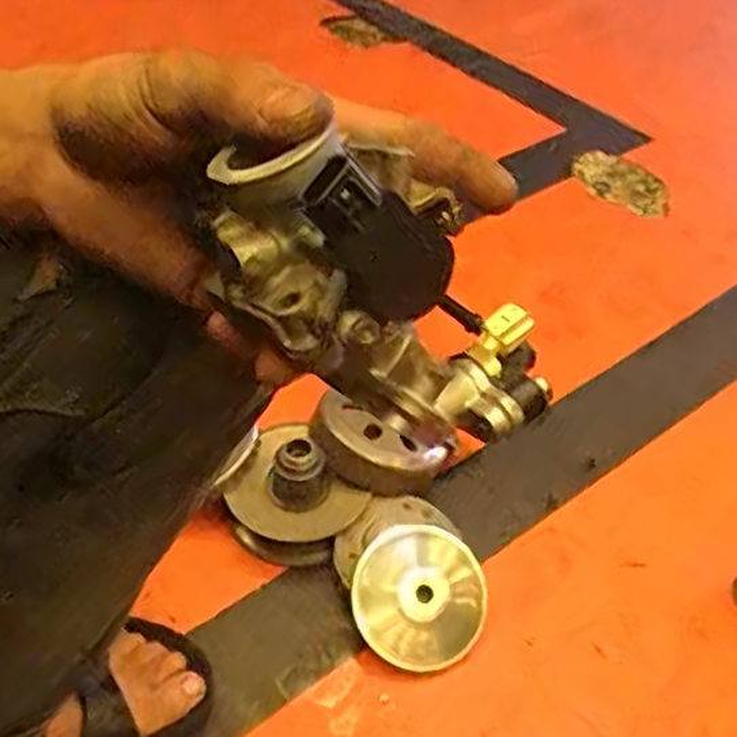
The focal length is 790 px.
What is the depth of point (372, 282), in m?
0.210
